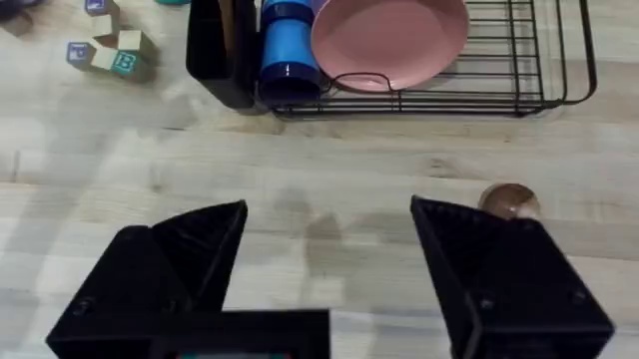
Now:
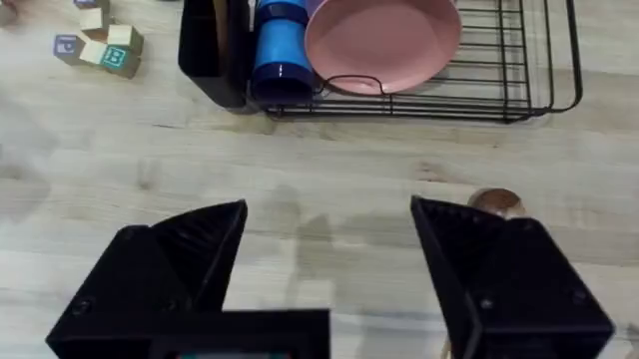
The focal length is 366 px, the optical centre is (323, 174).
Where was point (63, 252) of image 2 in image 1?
[80, 255]
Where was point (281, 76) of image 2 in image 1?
[288, 75]
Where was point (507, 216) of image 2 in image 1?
[517, 213]
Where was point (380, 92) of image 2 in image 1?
[389, 89]
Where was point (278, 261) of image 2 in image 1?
[289, 261]
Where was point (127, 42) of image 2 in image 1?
[137, 47]
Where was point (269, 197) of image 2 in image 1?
[278, 197]
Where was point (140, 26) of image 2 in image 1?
[151, 32]
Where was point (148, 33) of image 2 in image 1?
[158, 38]
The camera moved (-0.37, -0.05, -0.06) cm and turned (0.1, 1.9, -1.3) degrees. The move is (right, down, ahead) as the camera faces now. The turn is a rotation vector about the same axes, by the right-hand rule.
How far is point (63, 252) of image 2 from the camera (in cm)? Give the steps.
Match in image 1: (80, 255)
Lens distortion: small
Without the rotation = (80, 255) rotated by (-0.1, -1.9, 1.3) degrees = (60, 252)
Shift in x = 60 − 63 = -3 px, too small to triangulate
Depth by eye ≈ 46.8 cm
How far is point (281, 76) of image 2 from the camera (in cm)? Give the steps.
Match in image 1: (288, 75)
Lens distortion: small
Without the rotation = (288, 75) rotated by (-0.1, -1.9, 1.3) degrees = (278, 74)
Shift in x = 278 − 281 = -3 px, too small to triangulate
Depth by eye ≈ 41.7 cm
